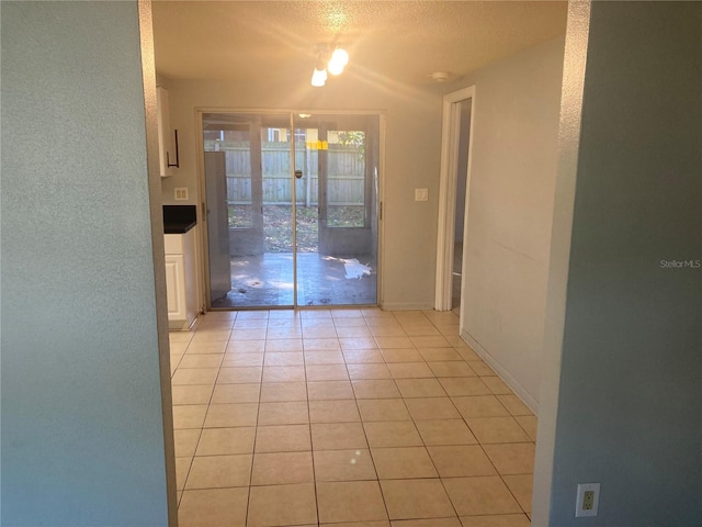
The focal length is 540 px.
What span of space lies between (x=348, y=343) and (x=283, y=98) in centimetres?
231

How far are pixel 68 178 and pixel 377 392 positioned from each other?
245 cm

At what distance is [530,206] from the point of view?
10.7 feet

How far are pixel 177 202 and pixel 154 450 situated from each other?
369 cm

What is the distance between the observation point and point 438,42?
326cm

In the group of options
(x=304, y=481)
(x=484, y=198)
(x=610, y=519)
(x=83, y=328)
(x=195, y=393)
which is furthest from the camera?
(x=484, y=198)

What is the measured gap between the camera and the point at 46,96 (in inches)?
55.8

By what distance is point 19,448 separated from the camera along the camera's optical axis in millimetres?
1587

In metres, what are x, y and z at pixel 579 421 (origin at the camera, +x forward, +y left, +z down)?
(1.77, -0.76, 0.52)

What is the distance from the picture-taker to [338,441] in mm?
2832

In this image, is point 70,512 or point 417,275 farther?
point 417,275

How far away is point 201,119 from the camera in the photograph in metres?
4.92

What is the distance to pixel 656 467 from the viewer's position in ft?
6.04

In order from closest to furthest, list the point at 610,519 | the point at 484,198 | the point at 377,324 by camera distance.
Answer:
1. the point at 610,519
2. the point at 484,198
3. the point at 377,324

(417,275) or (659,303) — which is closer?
(659,303)

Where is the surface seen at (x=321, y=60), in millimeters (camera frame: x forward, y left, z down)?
(3457, 188, -1307)

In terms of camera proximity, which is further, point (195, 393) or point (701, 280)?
point (195, 393)

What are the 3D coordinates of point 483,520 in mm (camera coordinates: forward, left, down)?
(2223, -549, 1068)

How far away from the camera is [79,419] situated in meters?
1.59

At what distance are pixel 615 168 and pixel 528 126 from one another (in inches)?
70.3

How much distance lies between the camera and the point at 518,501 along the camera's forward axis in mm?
2355

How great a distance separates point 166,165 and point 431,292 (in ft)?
9.11

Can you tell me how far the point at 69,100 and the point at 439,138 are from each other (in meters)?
4.06
